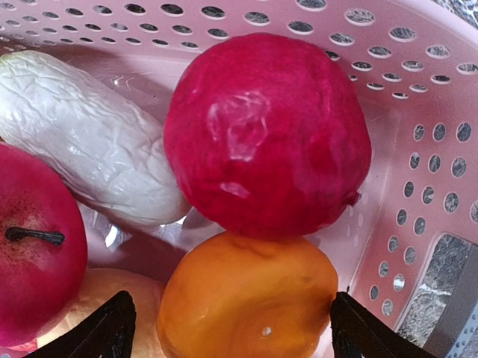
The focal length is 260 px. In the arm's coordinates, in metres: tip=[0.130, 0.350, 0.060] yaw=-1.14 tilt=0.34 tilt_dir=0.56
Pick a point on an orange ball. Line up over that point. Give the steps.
Orange ball: pixel (243, 297)
Spot straight below the gripper: (233, 309)
Gap right in the image: about 0.004 m
Gap up in the image: about 0.014 m
Image right, in the arm's axes = (cos(yaw), sin(yaw)) = (cos(-1.14), sin(-1.14)) = (0.418, -0.909)
Image up, in the arm's axes = (-sin(yaw), cos(yaw)) = (0.909, 0.418)
Move = gap right * image right + gap up * image up = 0.004 * (0.418, -0.909) + 0.014 * (0.909, 0.418) = (0.014, 0.002) m
Goal = tip + move = (0.130, 0.350) + (0.014, 0.002) = (0.144, 0.352) m
Distance to move = sqrt(0.014^2 + 0.002^2) = 0.014 m
Already lined up (within 0.02 m)? 0.014 < 0.02, so yes
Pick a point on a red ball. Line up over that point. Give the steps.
Red ball: pixel (267, 145)
Spot straight below the gripper: (233, 309)
Gap right in the image: about 0.010 m
Gap up in the image: about 0.063 m
Image right, in the arm's axes = (cos(yaw), sin(yaw)) = (cos(-1.14), sin(-1.14)) = (0.418, -0.909)
Image up, in the arm's axes = (-sin(yaw), cos(yaw)) = (0.909, 0.418)
Move = gap right * image right + gap up * image up = 0.010 * (0.418, -0.909) + 0.063 * (0.909, 0.418) = (0.061, 0.017) m
Goal = tip + move = (0.130, 0.350) + (0.061, 0.017) = (0.191, 0.367) m
Distance to move = sqrt(0.061^2 + 0.017^2) = 0.063 m
Already lined up (within 0.02 m)? 0.063 >= 0.02, so no
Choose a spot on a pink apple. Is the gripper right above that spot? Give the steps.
Pink apple: pixel (43, 253)
Spot straight below the gripper: (233, 309)
Gap right in the image: about -0.057 m
Gap up in the image: about 0.033 m
Image right, in the arm's axes = (cos(yaw), sin(yaw)) = (cos(-1.14), sin(-1.14)) = (0.418, -0.909)
Image up, in the arm's axes = (-sin(yaw), cos(yaw)) = (0.909, 0.418)
Move = gap right * image right + gap up * image up = -0.057 * (0.418, -0.909) + 0.033 * (0.909, 0.418) = (0.006, 0.066) m
Goal = tip + move = (0.130, 0.350) + (0.006, 0.066) = (0.136, 0.416) m
Distance to move = sqrt(0.006^2 + 0.066^2) = 0.066 m
Lined up (within 0.02 m)? 0.066 >= 0.02, so no
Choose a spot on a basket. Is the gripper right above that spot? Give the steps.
Basket: pixel (407, 52)
Spot straight below the gripper: (233, 309)
Gap right in the image: about 0.059 m
Gap up in the image: about 0.096 m
Image right, in the arm's axes = (cos(yaw), sin(yaw)) = (cos(-1.14), sin(-1.14)) = (0.418, -0.909)
Image up, in the arm's axes = (-sin(yaw), cos(yaw)) = (0.909, 0.418)
Move = gap right * image right + gap up * image up = 0.059 * (0.418, -0.909) + 0.096 * (0.909, 0.418) = (0.112, -0.014) m
Goal = tip + move = (0.130, 0.350) + (0.112, -0.014) = (0.242, 0.336) m
Distance to move = sqrt(0.112^2 + (-0.014)^2) = 0.113 m
Lined up (within 0.02 m)? 0.113 >= 0.02, so no
